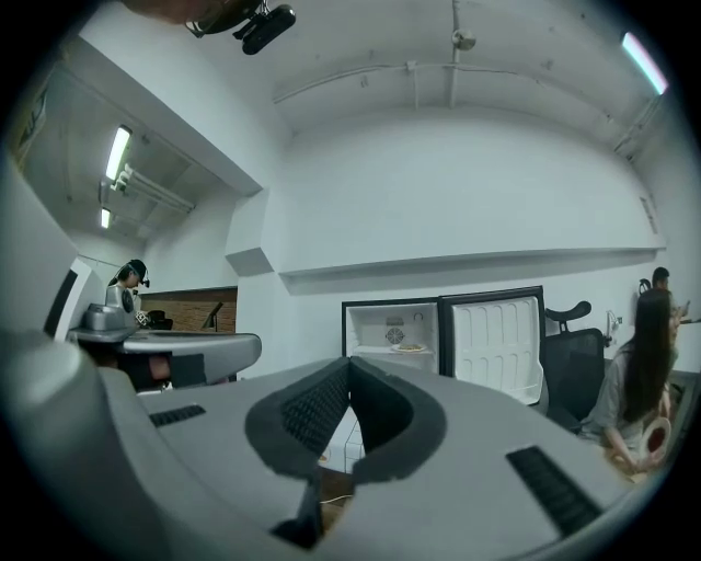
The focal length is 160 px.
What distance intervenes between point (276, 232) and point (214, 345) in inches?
45.31

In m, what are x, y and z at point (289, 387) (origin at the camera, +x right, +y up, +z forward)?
(-0.027, -0.047, 0.062)

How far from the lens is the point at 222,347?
0.303 feet

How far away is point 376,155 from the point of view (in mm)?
1072

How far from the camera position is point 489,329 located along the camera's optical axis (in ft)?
1.489

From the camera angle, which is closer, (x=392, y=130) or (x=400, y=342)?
(x=400, y=342)

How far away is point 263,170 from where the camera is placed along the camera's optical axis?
3.486 ft

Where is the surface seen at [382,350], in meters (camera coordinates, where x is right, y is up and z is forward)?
(0.147, -0.330, 0.720)

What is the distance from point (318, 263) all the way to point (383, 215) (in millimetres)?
502

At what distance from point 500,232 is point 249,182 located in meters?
1.686

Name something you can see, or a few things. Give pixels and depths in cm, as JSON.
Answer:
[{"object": "plate", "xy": [409, 346], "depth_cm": 66.2}]

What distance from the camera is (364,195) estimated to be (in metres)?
1.023

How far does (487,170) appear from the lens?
823 mm

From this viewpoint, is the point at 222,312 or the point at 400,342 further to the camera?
the point at 222,312

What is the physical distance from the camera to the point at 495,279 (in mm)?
833

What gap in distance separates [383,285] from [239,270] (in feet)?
3.526

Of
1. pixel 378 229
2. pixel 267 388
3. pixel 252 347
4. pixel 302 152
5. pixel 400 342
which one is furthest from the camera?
pixel 302 152

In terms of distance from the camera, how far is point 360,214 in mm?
1003
